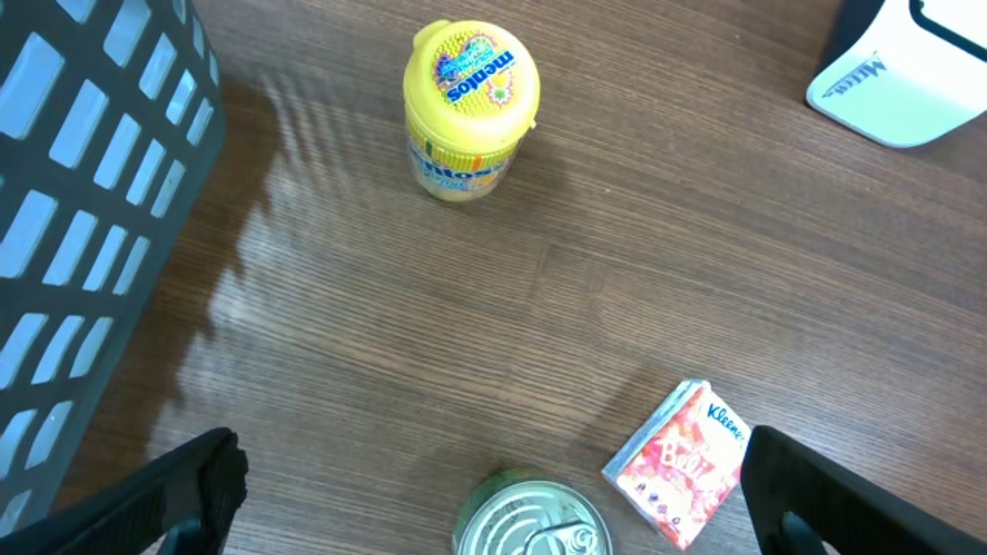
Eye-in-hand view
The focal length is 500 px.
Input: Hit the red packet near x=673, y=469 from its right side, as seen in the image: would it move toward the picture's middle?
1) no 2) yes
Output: 2
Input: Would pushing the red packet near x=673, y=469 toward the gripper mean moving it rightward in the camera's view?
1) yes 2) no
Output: 2
